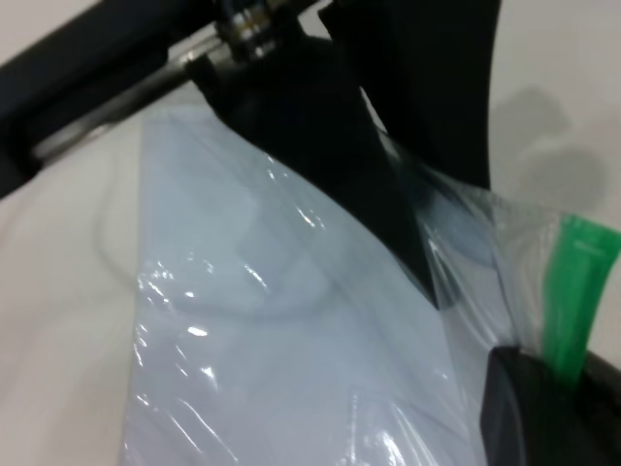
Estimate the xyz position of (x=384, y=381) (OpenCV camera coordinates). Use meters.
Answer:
(0.034, 0.061, 0.254)

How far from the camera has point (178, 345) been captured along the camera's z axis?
11.24 inches

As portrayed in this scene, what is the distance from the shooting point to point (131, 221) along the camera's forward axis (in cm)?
30.6

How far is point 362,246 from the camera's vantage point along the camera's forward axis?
10.61 inches

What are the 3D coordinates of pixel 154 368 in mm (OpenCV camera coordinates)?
(-72, 63, 286)

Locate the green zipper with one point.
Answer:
[572,281]

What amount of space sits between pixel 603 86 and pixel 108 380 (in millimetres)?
263

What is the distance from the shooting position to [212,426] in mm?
273

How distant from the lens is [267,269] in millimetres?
281

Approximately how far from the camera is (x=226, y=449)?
0.269 metres

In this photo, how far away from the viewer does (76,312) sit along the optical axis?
11.93 inches

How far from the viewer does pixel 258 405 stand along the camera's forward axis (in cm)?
26.9

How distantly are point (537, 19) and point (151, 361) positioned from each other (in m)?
0.240

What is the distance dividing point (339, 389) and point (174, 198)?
128mm

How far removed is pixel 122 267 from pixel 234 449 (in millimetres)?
106
